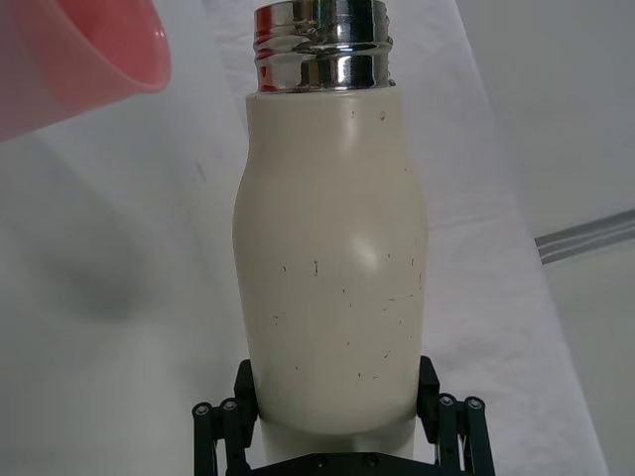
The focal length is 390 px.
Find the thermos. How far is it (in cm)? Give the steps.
Position in the image: (331, 268)
Opposite edges: (233, 218), (426, 218)
Size in pixels = 426 - 233 = 193 px
True size ≈ 6.0 cm
Distance from the camera = focal length * true size / size in pixels = 390 * 6.0 / 193 = 12.1 cm
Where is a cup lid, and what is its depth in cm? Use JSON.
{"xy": [70, 59], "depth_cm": 10.9}
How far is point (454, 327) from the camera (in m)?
0.54
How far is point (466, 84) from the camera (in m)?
0.52
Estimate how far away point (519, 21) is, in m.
0.68
